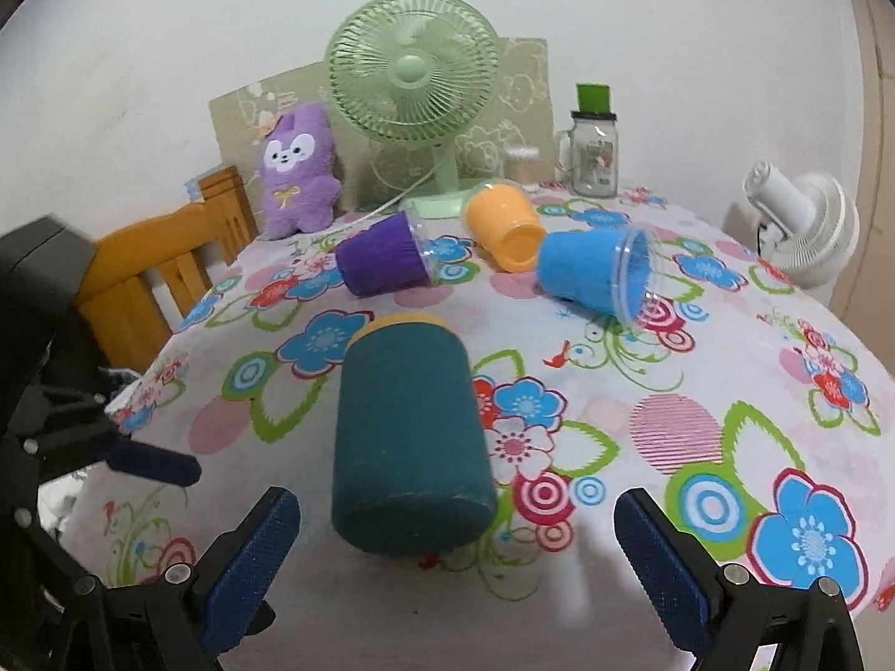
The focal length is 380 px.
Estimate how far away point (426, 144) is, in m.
0.429
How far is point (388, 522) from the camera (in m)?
0.127
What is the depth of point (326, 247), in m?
0.477
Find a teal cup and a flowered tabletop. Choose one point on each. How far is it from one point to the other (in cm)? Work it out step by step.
Teal cup: at (411, 439), depth ~ 13.5 cm
Flowered tabletop: at (740, 430), depth ~ 17.7 cm
Difference in the image plane ~ 18.1 cm
Depth difference = 17.7 - 13.5 = 4.2 cm
Straight-line distance = sqrt(difference in the image plane**2 + depth difference**2) = sqrt(18.1**2 + 4.2**2) = 18.6 cm
